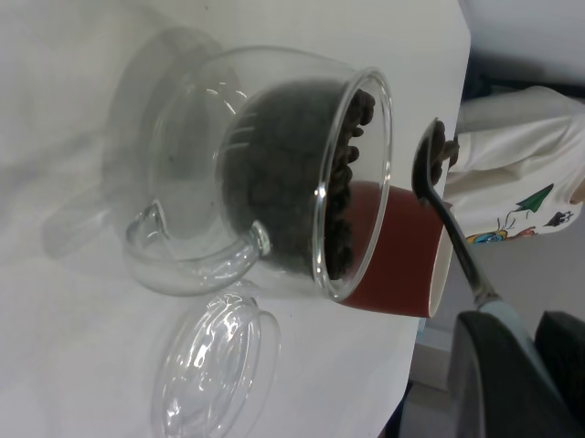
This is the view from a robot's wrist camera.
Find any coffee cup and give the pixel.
(x=266, y=164)

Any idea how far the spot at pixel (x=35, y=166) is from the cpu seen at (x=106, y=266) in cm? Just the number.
not in view

